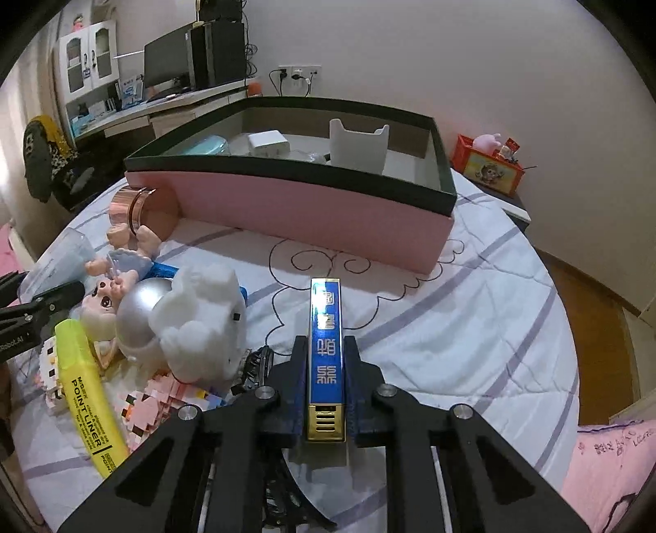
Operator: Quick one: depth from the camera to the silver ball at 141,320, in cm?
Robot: roughly 8.8 cm
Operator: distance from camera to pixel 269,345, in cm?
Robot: roughly 12.3 cm
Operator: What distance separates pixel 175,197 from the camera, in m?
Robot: roughly 0.175 m
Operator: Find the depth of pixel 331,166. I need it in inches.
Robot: roughly 5.0 in
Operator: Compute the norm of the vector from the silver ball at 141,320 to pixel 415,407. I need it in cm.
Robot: roughly 11.1 cm
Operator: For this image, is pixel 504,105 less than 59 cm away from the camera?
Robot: no
